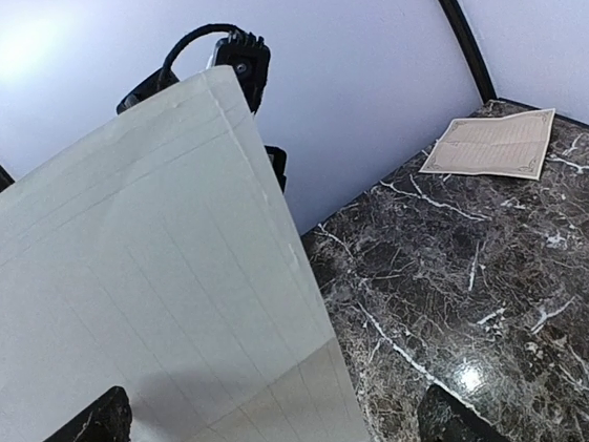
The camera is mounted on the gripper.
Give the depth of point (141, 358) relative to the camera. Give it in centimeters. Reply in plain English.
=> Approximately 9.1 cm.
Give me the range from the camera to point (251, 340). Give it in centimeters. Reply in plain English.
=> That's 10.5 cm.
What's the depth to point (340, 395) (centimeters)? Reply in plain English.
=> Estimated at 13.1 cm.
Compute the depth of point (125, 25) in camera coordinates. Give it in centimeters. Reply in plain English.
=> Looks like 55.3 cm.
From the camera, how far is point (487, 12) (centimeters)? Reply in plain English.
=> About 58.4 cm from the camera.
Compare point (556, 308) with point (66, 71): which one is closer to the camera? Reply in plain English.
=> Point (556, 308) is nearer the lens.
